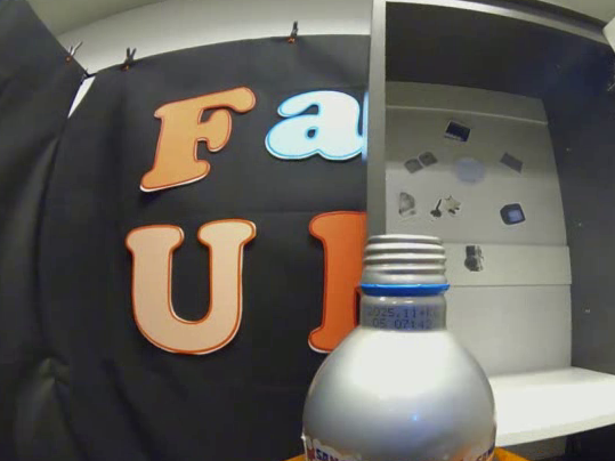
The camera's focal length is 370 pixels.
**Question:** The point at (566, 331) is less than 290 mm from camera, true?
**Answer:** no

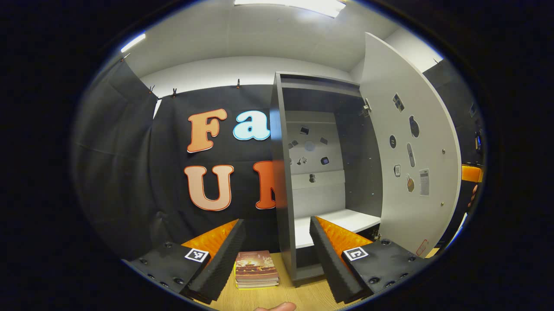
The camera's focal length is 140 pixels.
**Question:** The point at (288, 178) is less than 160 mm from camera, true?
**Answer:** no

